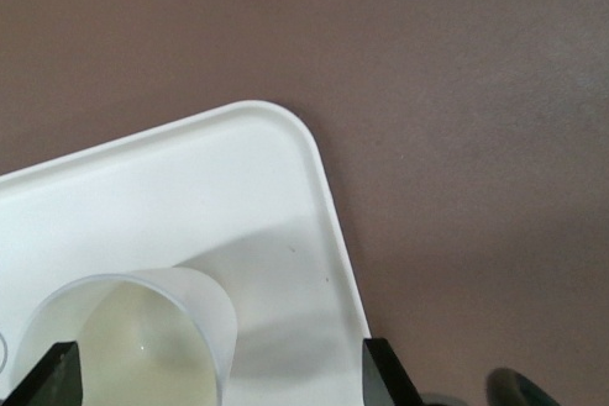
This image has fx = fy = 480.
Q: How far the fingers are from the cup?
a: 1.9 centimetres b: 18.8 centimetres c: 8.8 centimetres d: 4.1 centimetres
A: c: 8.8 centimetres
